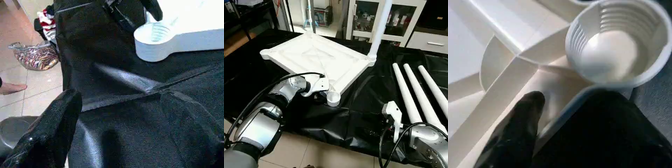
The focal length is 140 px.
I'd like the distance from the camera to the surface at 40,121.
1) 24.8 cm
2) 12.8 cm
3) 6.6 cm
4) 48.0 cm
3
Which is further into the scene, the surface at 19,159 or the surface at 67,133?
1) the surface at 19,159
2) the surface at 67,133
2
Give me the range from the camera to the surface at 188,106.
1) 4.2 cm
2) 7.2 cm
2
How far into the scene is the surface at 49,117, counting from the camera?
1) 4.8 cm
2) 9.5 cm
3) 6.8 cm
4) 13.4 cm
3
Is it more than 6 cm from the camera to the surface at 175,106?
1) No
2) Yes
2
depth of the surface at 201,119
1) 9.5 cm
2) 4.2 cm
3) 6.4 cm
3
